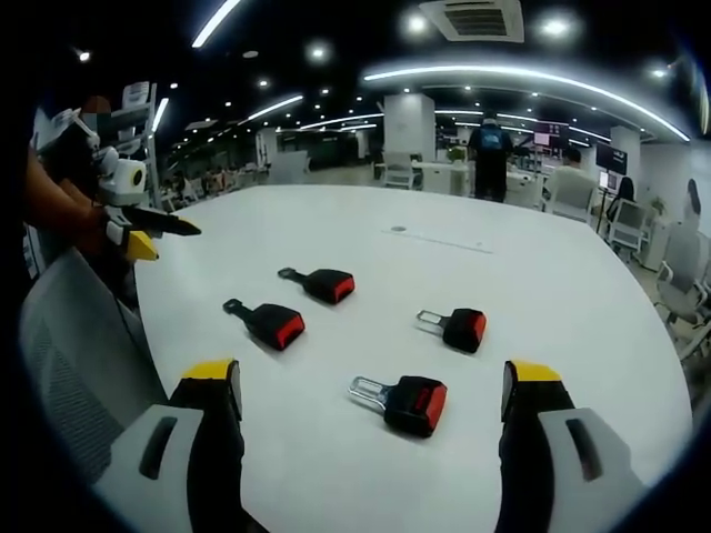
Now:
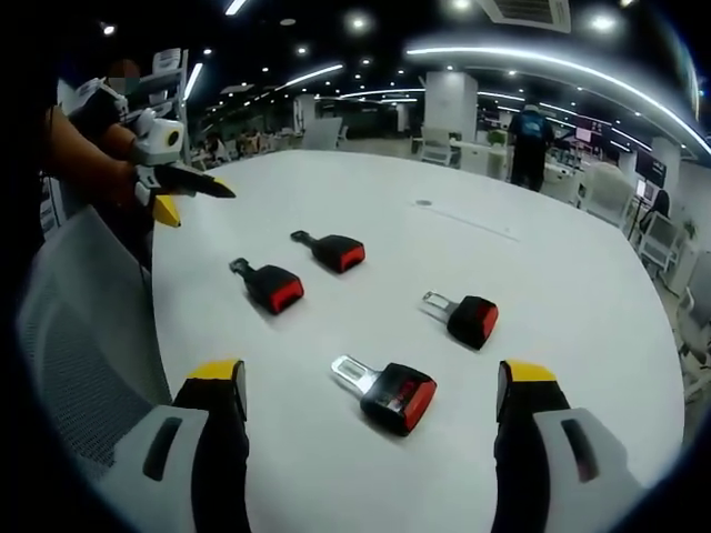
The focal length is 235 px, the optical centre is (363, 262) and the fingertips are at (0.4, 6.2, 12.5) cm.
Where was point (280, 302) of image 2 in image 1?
[285, 338]
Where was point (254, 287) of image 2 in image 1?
[255, 326]
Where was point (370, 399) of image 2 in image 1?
[391, 410]
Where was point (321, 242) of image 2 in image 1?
[311, 277]
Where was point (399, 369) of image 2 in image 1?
[412, 379]
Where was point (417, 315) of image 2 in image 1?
[413, 333]
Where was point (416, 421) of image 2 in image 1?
[435, 422]
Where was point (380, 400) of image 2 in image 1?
[401, 409]
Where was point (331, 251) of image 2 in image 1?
[322, 285]
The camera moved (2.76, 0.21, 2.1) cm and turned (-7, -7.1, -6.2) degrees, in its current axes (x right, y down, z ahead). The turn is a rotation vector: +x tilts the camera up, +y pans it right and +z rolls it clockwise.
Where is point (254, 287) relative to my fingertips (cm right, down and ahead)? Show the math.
Match in image 1: (255, 326)
Lens distortion: too large to triangulate
Estimated depth: about 25.8 cm
Right of the camera: about -12.9 cm
Down from the camera: about 3.0 cm
Offset = (right, down, depth) - fingertips = (-12.9, 3.0, 25.8) - (0.4, 6.2, 12.5) = (-13.3, -3.2, 13.3) cm
Between the fingers? no
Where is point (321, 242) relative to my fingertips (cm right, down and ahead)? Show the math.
Match in image 1: (311, 277)
Lens distortion: small
Corrected for the turn = (311, 277) rotated by (7, 7.1, 6.2) degrees = (341, 244)
Parallax in x = 341 - 321 = 20 px
Pixels from centre = 341 - 363 = -22 px
Depth = (focal length * move right - pixels from centre * move ahead) / parallax = (235 * 2.76 - (-22) * 2.1) / 20 = (648.6 - (-46.2)) / 20 = 694.8 / 20 = 34.7 cm
Right of the camera = (x - centre x) * depth / focal length = (321 - 363) * 34.7 / 235 = -6.2 cm
Down from the camera = (y - centre y) * depth / focal length = (242 - 262) * 34.7 / 235 = -3.0 cm
Offset = (right, down, depth) - fingertips = (-6.2, -3.0, 34.7) - (0.4, 6.2, 12.5) = (-6.6, -9.2, 22.2) cm
Between the fingers? no
